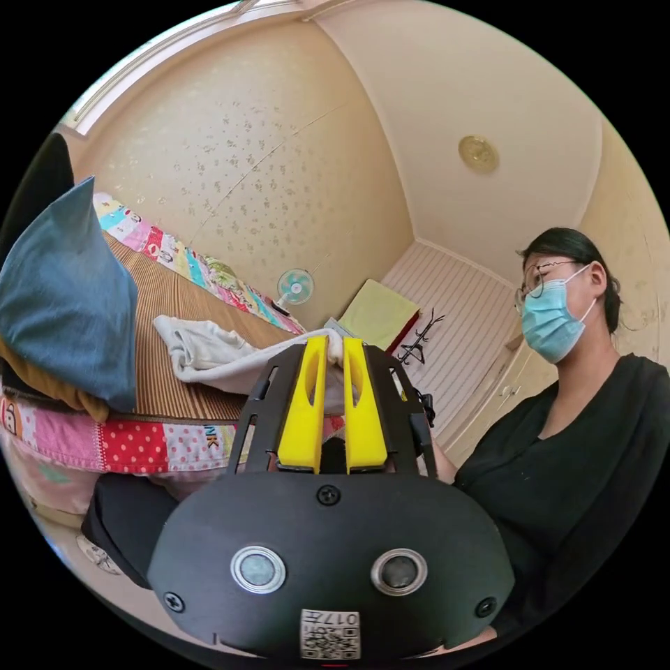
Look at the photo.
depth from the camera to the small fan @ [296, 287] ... 6.7 ft
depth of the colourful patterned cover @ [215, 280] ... 4.2 ft
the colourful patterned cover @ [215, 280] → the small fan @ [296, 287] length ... 3.0 ft
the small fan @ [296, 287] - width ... 1.3 ft
